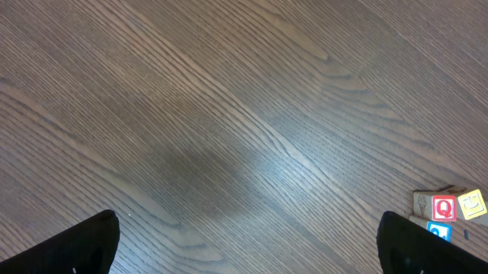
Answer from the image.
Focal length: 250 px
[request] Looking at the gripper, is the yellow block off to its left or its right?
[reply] right
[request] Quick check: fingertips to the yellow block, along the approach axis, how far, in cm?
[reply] 16.3
